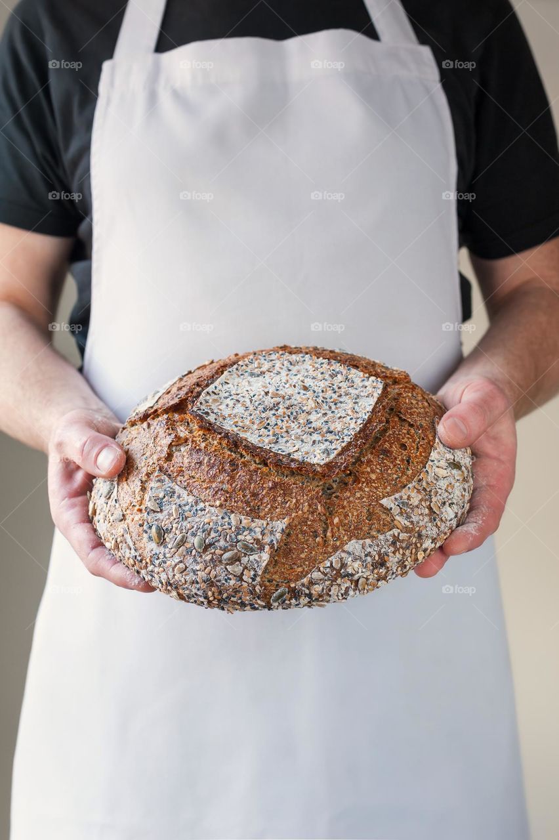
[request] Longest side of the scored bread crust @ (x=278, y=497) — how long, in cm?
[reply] 26.5 cm.
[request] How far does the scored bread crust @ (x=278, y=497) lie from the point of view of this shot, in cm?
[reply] 75.7 cm.
